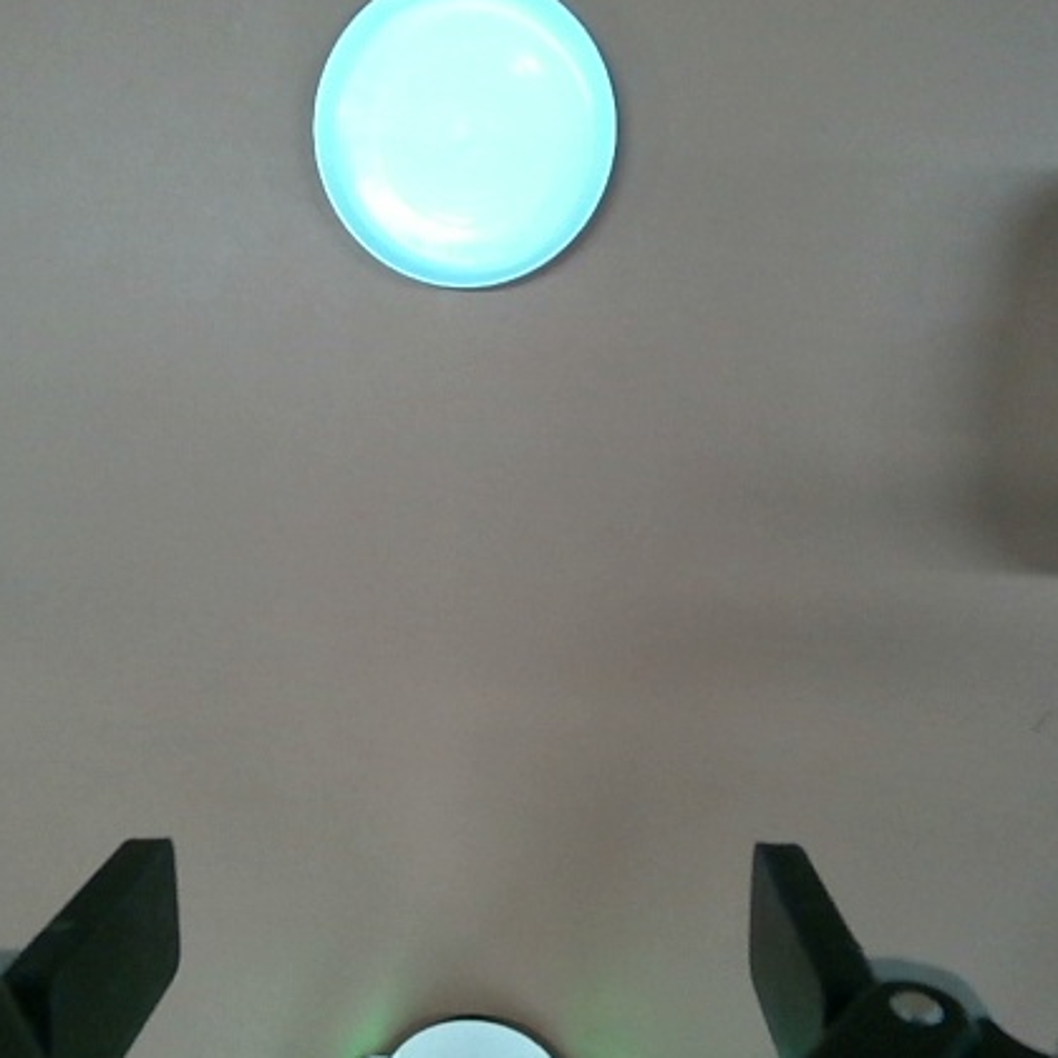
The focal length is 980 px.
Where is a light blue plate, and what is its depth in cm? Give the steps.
Pixel: (462, 102)
Endpoints: (313, 127), (615, 127)
Size in the image = 615 - 313 = 302 px
Physical size ≈ 18.6 cm
Distance = focal length * physical size / size in the image = 980 * 18.6 / 302 = 60.4 cm
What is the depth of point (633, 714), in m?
0.682
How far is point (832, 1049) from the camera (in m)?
0.099
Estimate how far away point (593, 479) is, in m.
0.651
